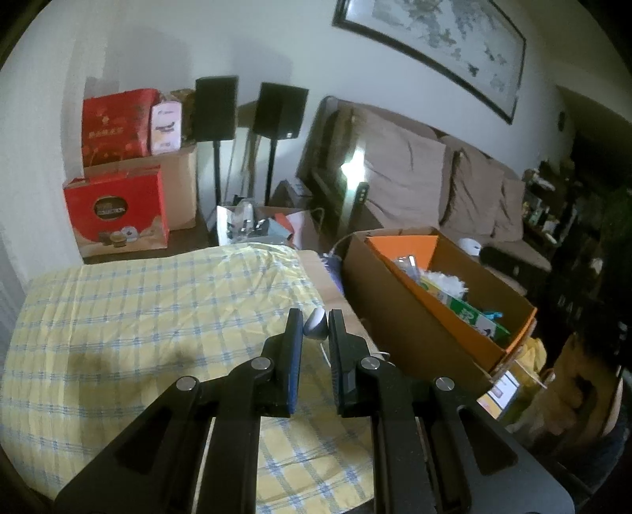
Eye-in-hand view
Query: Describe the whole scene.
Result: A black two-fingered gripper holds a small white object above a table covered with a yellow and blue checked cloth. An open box with an orange interior full of assorted items stands to the right, with a cushioned sofa behind it. Red boxes and two black speakers on stands are at the back left, and a framed picture hangs on the wall.
Query: Estimate the true distance between the yellow checked tablecloth @ column 138, row 316 and the spot at pixel column 251, row 149. Give it in m.
Result: approximately 0.96 m
Query: Which would the camera see as farther away: the white earbud @ column 315, row 329 or the cardboard box @ column 399, row 336?
Result: the cardboard box
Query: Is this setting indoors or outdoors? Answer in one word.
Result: Indoors
Query: what is distance between the cardboard box @ column 399, row 336 and the white earbud @ column 315, row 329
Give it in m.
Result: approximately 0.27 m
Query: Is the gap between the camera and the yellow checked tablecloth @ column 138, row 316 smaller than 0.17 m? True or false?
Result: false
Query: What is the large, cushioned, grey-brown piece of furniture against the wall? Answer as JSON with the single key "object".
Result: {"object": "sofa"}
